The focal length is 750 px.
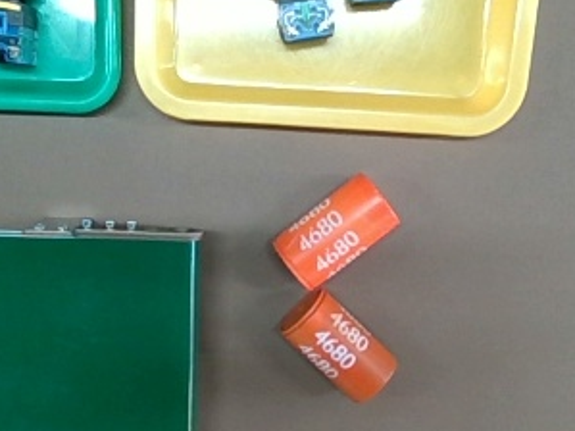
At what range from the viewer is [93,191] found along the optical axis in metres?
0.545

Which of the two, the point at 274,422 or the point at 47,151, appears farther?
the point at 274,422

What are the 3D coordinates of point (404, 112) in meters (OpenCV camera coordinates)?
(0.081, -0.070, 0.526)

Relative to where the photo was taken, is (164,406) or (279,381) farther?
(279,381)

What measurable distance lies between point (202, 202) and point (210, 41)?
0.113m

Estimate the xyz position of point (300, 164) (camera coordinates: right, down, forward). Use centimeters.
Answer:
(1.0, -3.6, 54.8)

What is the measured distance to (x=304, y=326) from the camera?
0.524 metres

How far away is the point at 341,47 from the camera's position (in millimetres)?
536

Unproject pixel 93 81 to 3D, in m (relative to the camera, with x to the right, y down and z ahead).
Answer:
(-0.134, -0.091, 0.523)

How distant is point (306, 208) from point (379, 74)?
108mm

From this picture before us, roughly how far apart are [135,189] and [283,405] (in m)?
0.201

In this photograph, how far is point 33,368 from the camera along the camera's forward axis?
1.606 feet

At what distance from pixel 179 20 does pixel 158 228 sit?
0.477 ft

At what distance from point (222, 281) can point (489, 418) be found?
0.238m

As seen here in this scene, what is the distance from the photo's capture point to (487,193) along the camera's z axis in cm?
55.4

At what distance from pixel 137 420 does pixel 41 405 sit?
6.6cm

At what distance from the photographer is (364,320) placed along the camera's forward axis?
22.27 inches

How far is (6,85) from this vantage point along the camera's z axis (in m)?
0.523

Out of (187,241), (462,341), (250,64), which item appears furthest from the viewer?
(462,341)

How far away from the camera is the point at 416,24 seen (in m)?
0.535

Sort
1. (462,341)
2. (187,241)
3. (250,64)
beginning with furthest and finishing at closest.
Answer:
(462,341) > (250,64) > (187,241)

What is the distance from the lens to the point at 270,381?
57.0 cm

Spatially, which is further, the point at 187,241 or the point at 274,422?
the point at 274,422
